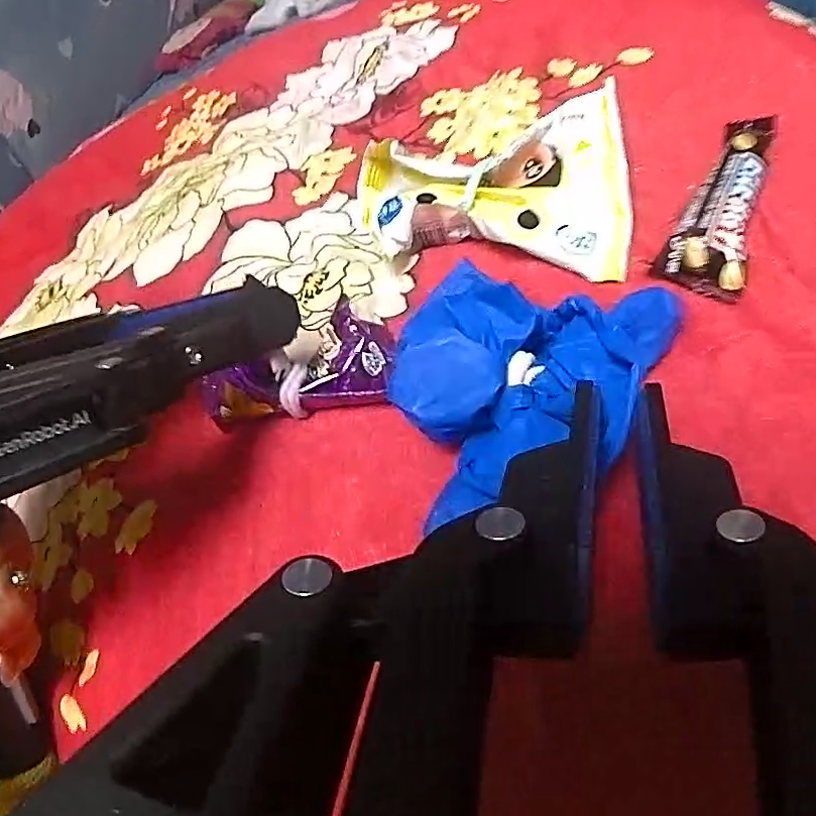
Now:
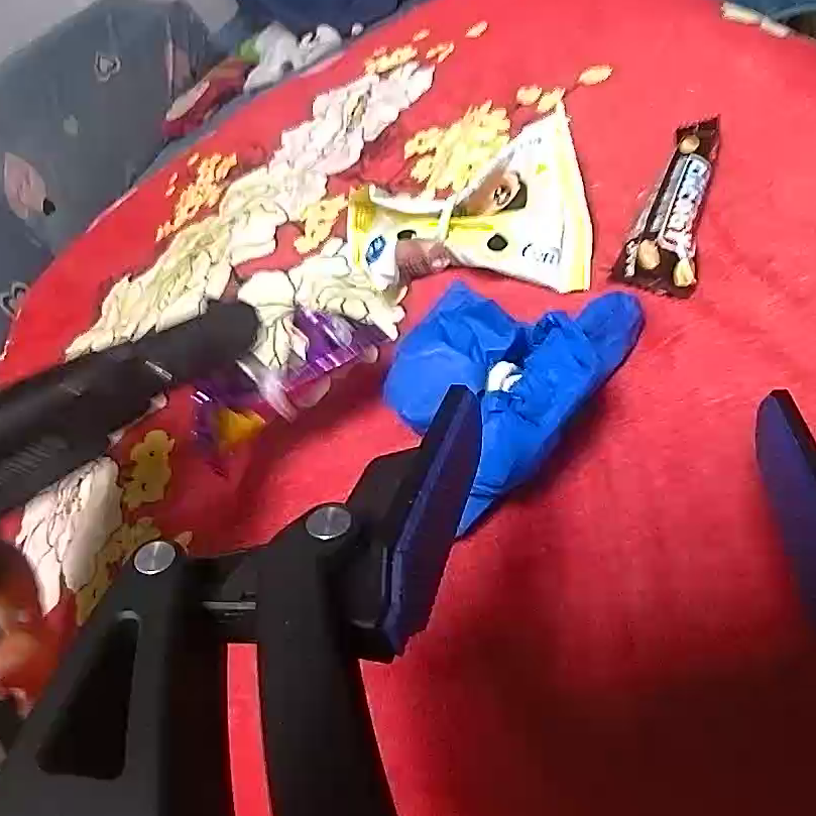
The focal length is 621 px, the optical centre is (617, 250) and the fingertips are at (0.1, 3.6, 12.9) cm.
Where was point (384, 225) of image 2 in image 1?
[401, 186]
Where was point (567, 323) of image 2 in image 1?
[598, 315]
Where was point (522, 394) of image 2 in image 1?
[549, 390]
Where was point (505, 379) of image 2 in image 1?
[527, 371]
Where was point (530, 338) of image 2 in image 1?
[545, 326]
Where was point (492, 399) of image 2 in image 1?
[516, 394]
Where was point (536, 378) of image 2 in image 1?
[565, 373]
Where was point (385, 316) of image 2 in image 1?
[392, 284]
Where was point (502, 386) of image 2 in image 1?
[524, 379]
